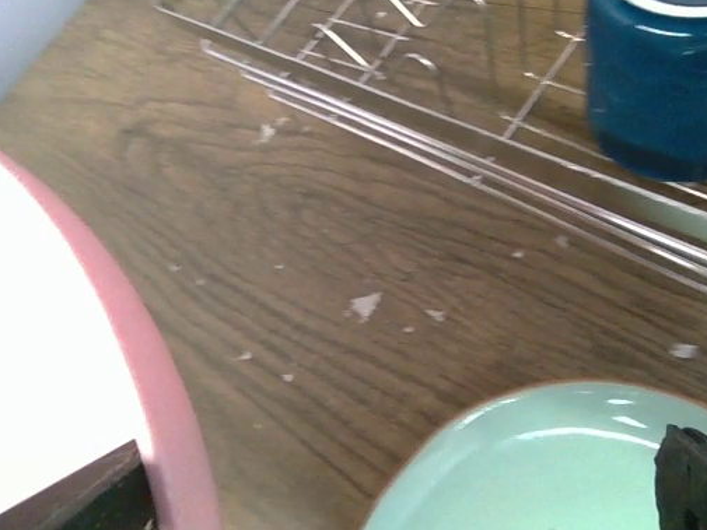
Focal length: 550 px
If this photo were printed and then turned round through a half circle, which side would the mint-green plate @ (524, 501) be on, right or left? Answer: left
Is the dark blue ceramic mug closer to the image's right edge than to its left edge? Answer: yes
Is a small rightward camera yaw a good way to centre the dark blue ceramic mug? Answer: yes
